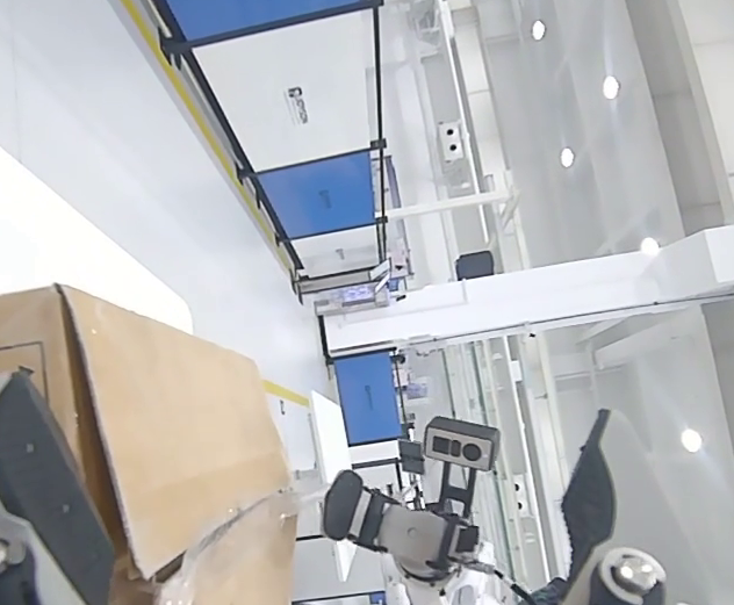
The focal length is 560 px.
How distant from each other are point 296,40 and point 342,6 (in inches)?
12.24

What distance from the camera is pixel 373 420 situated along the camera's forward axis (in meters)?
7.540

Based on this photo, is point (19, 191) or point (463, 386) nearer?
point (19, 191)

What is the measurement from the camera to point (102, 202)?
201.2cm

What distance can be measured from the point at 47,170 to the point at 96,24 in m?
0.909

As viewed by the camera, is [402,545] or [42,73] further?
[42,73]

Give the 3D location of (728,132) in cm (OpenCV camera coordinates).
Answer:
(308.8, -144.0, 512.4)

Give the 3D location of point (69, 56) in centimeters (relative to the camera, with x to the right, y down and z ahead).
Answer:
(-103.4, -85.7, 195.3)

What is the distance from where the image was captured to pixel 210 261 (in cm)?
331.2

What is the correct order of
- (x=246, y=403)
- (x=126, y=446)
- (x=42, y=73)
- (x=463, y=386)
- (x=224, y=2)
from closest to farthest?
(x=126, y=446) < (x=246, y=403) < (x=42, y=73) < (x=224, y=2) < (x=463, y=386)

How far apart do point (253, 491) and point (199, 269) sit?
111.48 inches

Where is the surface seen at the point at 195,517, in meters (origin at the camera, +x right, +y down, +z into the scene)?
(-0.085, 0.107, 0.259)

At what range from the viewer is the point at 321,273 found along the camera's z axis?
6.869 meters

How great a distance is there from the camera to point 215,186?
370.9cm

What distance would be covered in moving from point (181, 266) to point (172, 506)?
2.710 metres

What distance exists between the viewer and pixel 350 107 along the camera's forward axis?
3.895 meters

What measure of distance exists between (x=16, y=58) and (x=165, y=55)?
5.160ft

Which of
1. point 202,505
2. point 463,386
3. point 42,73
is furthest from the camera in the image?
point 463,386

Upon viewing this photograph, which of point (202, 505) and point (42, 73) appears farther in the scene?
point (42, 73)

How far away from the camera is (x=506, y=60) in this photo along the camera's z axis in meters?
7.850

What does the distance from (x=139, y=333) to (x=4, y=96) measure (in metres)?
1.632

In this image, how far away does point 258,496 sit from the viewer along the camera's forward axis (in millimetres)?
378

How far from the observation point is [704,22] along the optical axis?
5.326 meters
